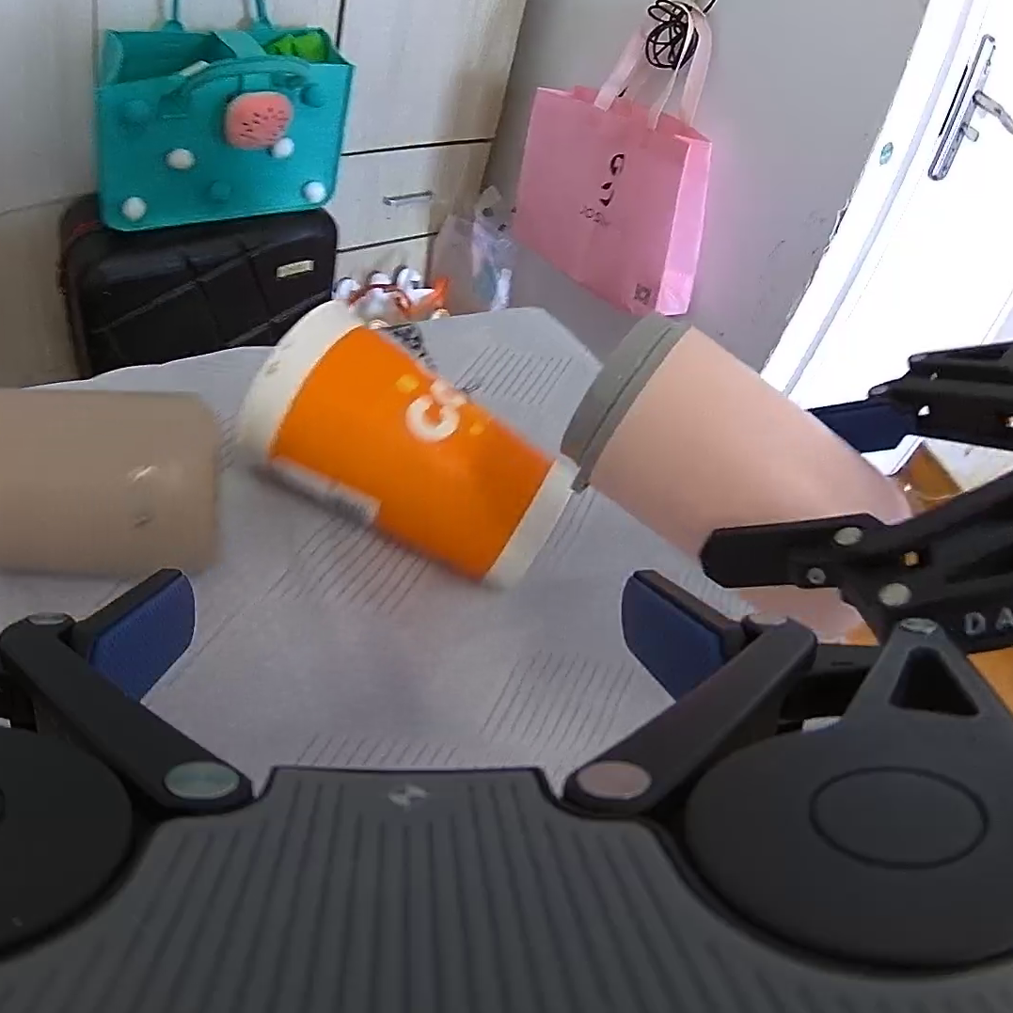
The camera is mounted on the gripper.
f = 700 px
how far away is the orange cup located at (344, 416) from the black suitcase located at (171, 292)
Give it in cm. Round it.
59 cm.

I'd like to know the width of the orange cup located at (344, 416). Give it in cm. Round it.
7 cm.

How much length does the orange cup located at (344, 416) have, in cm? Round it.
14 cm.

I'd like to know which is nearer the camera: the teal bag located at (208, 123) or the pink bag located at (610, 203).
The teal bag.

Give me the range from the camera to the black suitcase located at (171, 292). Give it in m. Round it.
0.80 m.

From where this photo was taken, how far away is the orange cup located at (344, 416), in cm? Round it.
29 cm.

